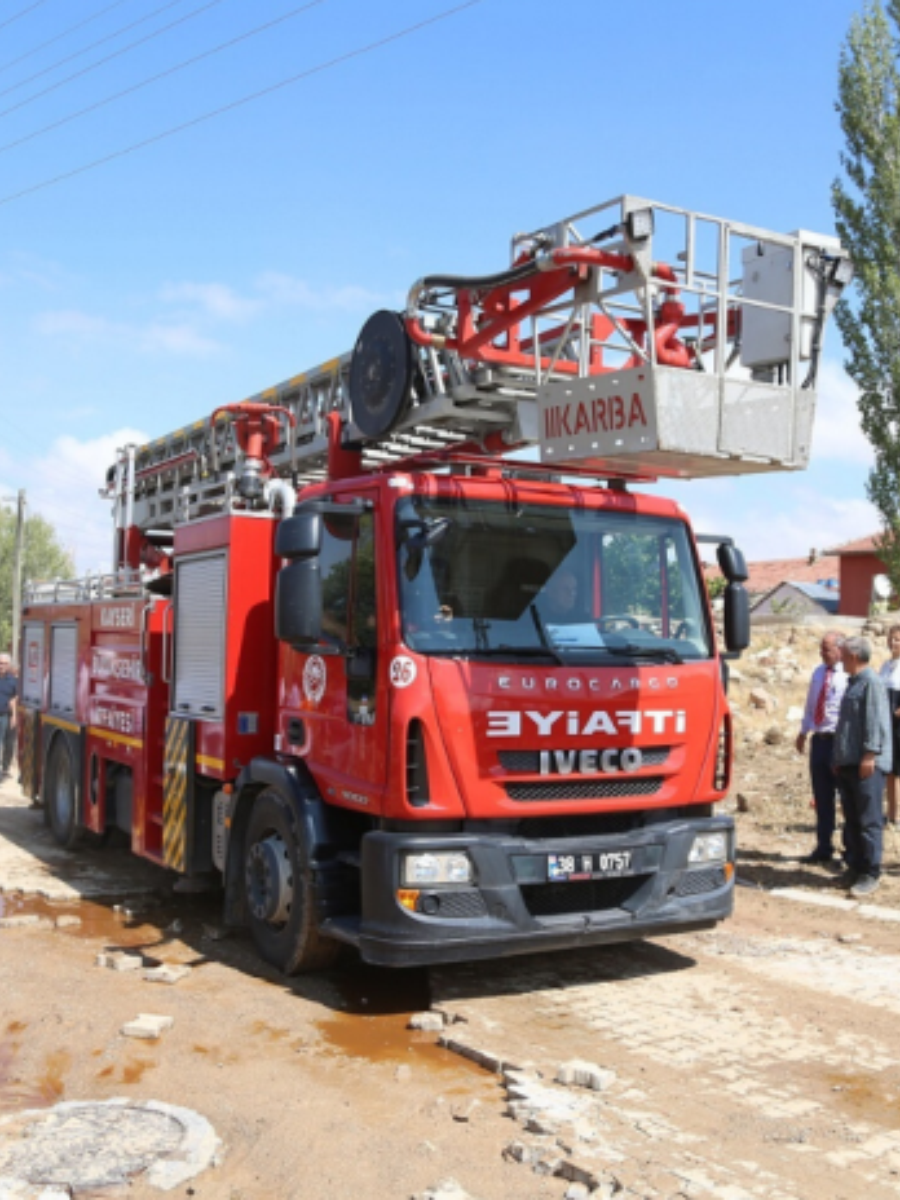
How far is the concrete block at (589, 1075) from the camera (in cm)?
482.0
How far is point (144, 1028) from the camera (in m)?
5.520
